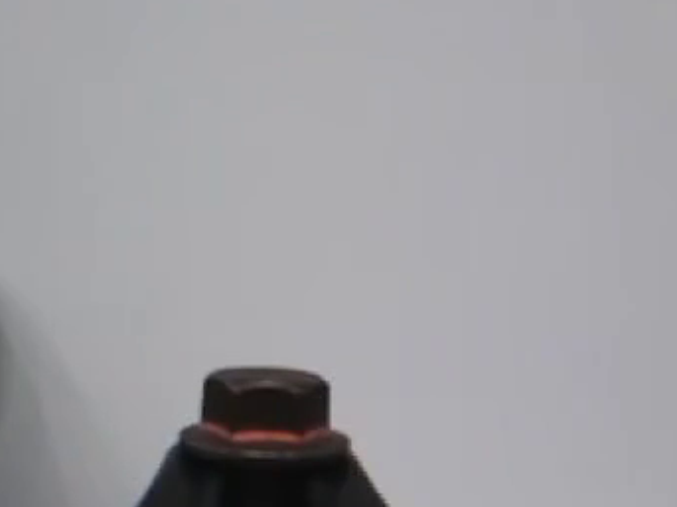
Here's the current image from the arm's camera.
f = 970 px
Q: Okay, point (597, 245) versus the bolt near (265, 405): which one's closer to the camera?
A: bolt near (265, 405)
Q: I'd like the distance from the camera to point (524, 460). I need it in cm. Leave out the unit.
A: 66.3
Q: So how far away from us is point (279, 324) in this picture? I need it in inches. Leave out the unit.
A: 29.6
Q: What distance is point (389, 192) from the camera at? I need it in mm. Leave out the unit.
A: 699
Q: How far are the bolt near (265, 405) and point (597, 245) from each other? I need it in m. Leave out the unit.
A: 0.546
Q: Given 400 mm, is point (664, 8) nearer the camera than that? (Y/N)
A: N
